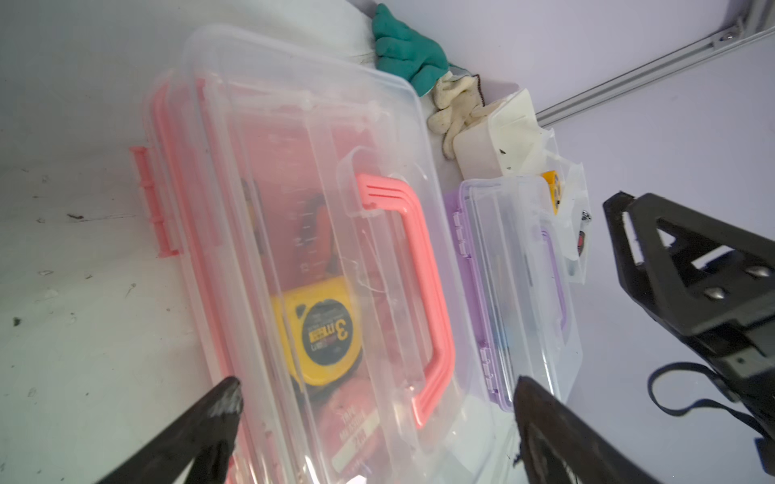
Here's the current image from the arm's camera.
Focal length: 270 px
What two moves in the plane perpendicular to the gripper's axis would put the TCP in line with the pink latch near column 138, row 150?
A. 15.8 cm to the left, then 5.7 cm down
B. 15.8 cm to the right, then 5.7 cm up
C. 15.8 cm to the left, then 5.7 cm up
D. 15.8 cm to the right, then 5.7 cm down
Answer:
C. 15.8 cm to the left, then 5.7 cm up
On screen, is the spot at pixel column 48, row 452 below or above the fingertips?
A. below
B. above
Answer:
A. below
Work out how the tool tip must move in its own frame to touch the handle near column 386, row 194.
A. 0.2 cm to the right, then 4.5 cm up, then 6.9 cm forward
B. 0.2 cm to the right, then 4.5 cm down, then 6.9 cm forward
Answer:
A. 0.2 cm to the right, then 4.5 cm up, then 6.9 cm forward
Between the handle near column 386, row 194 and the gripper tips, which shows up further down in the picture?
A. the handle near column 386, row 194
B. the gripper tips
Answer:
B. the gripper tips
